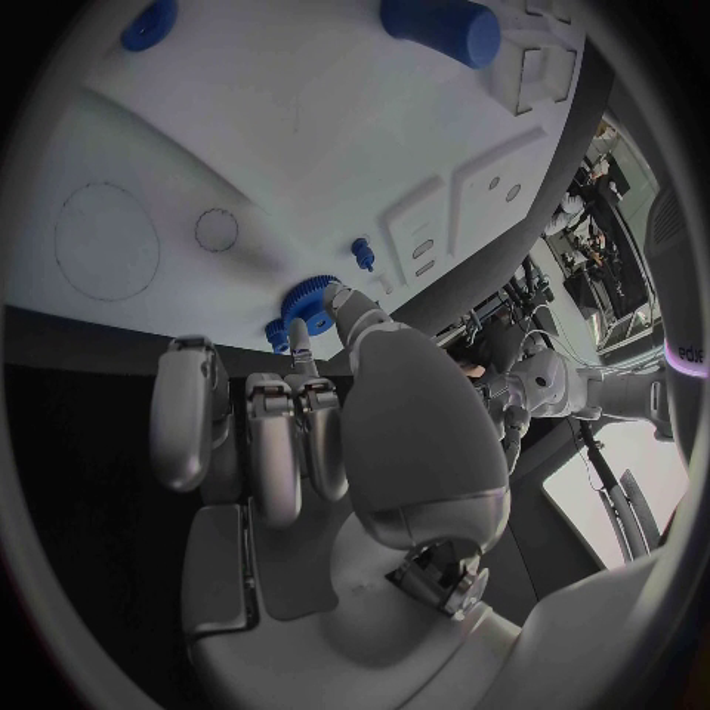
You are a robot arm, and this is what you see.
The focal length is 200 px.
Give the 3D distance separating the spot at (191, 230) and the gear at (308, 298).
It comes to 9 centimeters.
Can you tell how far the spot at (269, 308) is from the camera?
I'd estimate 15 centimeters.
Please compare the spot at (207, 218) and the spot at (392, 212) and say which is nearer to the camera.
Closer: the spot at (207, 218)
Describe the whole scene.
A grey robotic hand pinches a blue toothed part at the edge of a white work surface, where other blue parts, drawn circles and recessed slots can be seen. To the right, beyond the surface, there is a cluttered room with more robotic equipment and cables.
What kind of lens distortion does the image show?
Fisheye distortion with dark, rounded edges
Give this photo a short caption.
Robot hand gripping a blue gear
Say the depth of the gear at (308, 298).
Its depth is about 15 centimeters.
